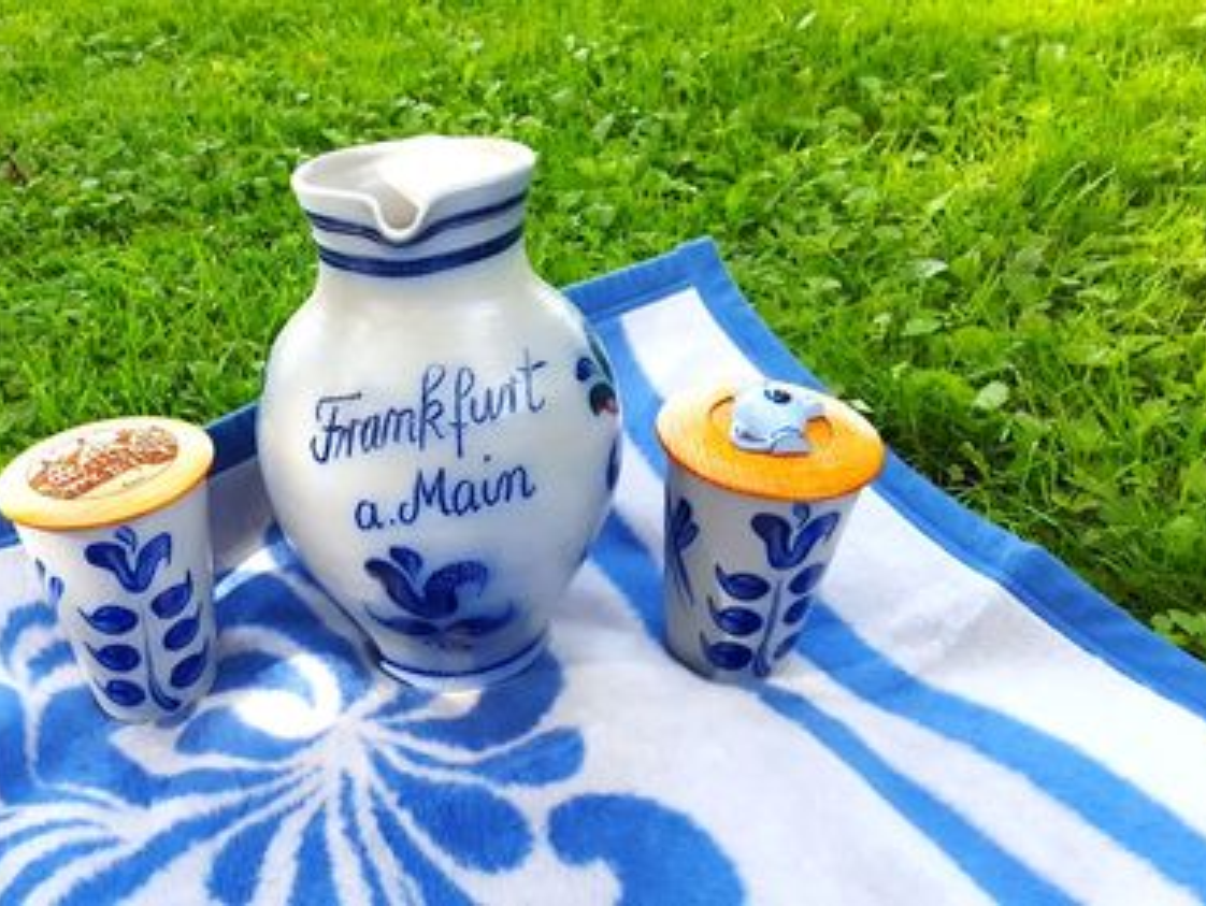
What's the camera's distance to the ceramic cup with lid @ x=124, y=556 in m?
0.877
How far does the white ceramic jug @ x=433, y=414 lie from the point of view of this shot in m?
0.837
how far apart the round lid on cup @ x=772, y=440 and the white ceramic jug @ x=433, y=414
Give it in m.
0.151
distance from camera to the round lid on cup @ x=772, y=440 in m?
0.880
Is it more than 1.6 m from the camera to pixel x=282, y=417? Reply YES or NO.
NO.
